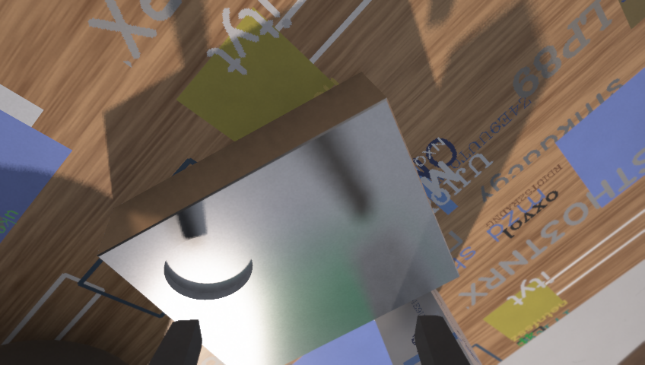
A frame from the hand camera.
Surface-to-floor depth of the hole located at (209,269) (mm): 3 mm
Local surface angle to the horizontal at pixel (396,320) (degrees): 90°
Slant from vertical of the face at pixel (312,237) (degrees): 90°
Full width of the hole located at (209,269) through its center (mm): 29 mm
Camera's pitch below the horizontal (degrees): 56°
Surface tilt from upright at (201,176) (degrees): 0°
